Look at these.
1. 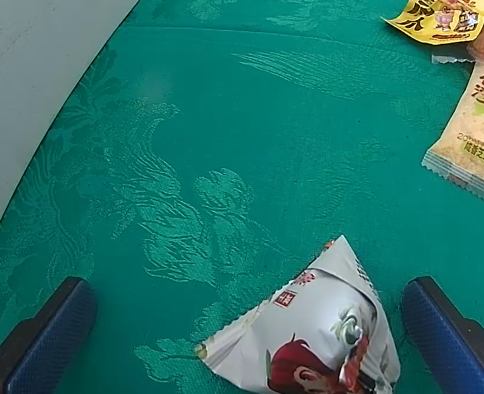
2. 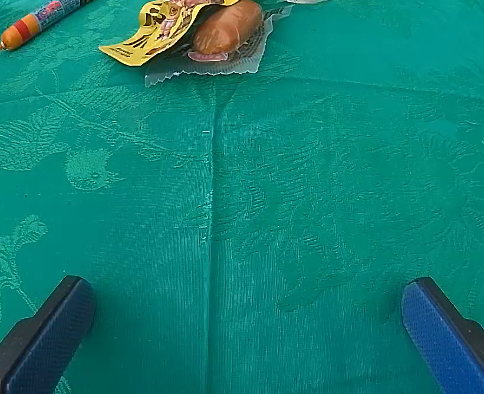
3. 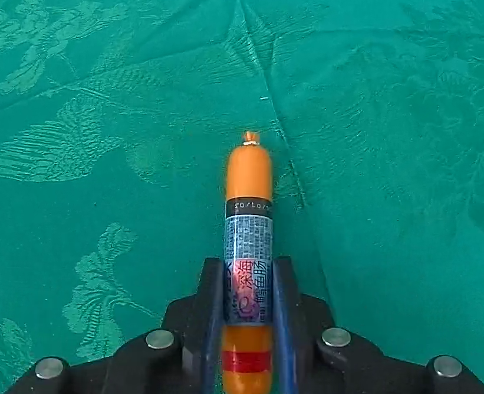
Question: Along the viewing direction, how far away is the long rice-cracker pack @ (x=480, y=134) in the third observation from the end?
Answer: ~135mm.

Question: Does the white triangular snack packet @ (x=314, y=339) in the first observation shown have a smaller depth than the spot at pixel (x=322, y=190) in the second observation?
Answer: Yes.

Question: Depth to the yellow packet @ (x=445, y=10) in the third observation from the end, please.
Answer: ~186mm.

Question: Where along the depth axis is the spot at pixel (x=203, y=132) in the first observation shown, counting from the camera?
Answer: ~152mm.

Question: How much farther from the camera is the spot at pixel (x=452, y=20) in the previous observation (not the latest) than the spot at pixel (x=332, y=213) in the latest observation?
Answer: 71mm.

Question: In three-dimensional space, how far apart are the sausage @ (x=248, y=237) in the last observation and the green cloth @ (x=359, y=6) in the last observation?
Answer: ~149mm.

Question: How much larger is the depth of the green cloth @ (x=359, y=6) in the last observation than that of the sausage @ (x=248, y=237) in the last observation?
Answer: ~61mm.

